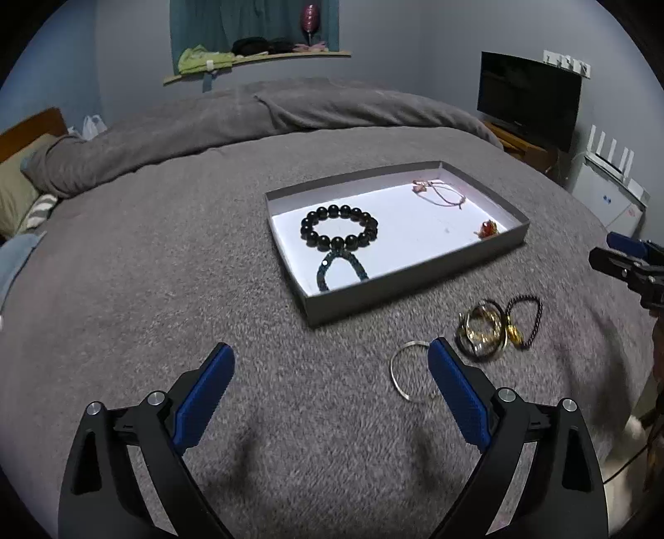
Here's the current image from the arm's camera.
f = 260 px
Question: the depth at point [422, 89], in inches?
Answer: 75.7 inches

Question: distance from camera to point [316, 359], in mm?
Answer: 182 millimeters

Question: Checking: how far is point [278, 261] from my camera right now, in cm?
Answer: 26.5 centimeters

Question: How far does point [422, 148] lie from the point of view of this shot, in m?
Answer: 0.532 meters

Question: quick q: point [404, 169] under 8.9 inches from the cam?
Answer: nope

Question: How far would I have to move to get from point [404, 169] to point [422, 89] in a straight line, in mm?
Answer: 2407 millimeters

